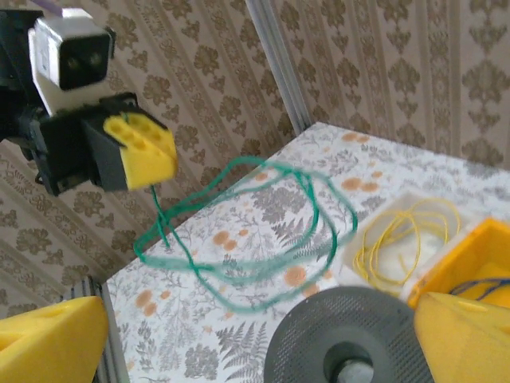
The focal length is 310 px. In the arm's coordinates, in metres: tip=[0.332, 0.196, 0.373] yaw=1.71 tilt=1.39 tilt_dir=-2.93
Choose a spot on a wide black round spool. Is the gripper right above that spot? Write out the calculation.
Wide black round spool: at (340, 327)
Going straight down, the gripper lands: below the picture
Error right in the picture ≈ -0.006 m
Error up in the picture ≈ 0.150 m
Picture right, in the arm's axes = (cos(yaw), sin(yaw)) = (cos(1.71), sin(1.71)) = (-0.139, 0.990)
Picture up, in the arm's axes = (-sin(yaw), cos(yaw)) = (-0.990, -0.139)
Move = error right · picture right + error up · picture up = -0.006 · (-0.139, 0.990) + 0.150 · (-0.990, -0.139) = (-0.148, -0.027) m
Goal = tip + move = (0.332, 0.196) + (-0.148, -0.027) = (0.184, 0.169) m
Length of the move = √((-0.148)² + (-0.027)²) = 0.150 m
Lined up (within 0.02 m)? 0.150 ≥ 0.02, so no
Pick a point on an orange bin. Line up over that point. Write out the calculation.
Orange bin: at (480, 257)
Going straight down, the gripper lands: below the picture
Error right in the picture ≈ 0.190 m
Error up in the picture ≈ 0.218 m
Picture right, in the arm's axes = (cos(yaw), sin(yaw)) = (cos(1.71), sin(1.71)) = (-0.139, 0.990)
Picture up, in the arm's axes = (-sin(yaw), cos(yaw)) = (-0.990, -0.139)
Move = error right · picture right + error up · picture up = 0.190 · (-0.139, 0.990) + 0.218 · (-0.990, -0.139) = (-0.242, 0.158) m
Goal = tip + move = (0.332, 0.196) + (-0.242, 0.158) = (0.090, 0.354) m
Length of the move = √((-0.242)² + 0.158²) = 0.289 m
Lined up to begin with (within 0.02 m)? 0.289 ≥ 0.02, so no
